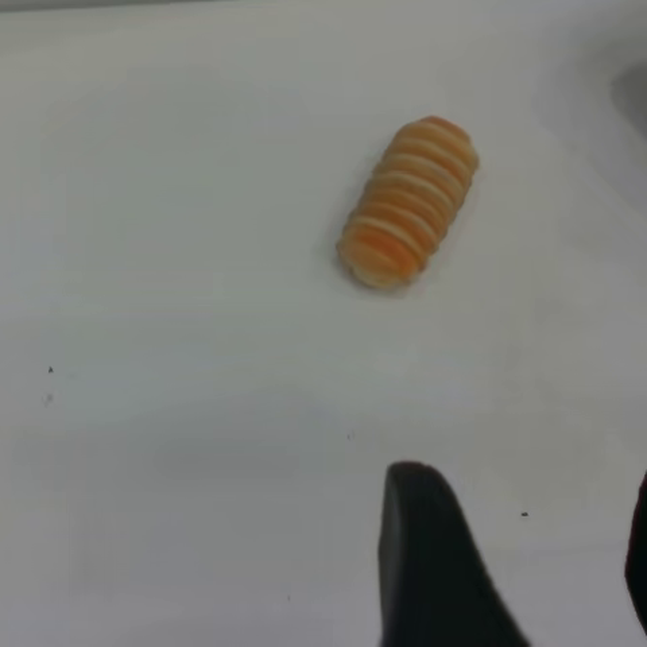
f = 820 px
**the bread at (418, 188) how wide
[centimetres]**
Around 6.3 cm, I'd say.

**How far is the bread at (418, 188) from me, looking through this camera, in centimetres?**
Roughly 55.1 cm from the viewpoint.

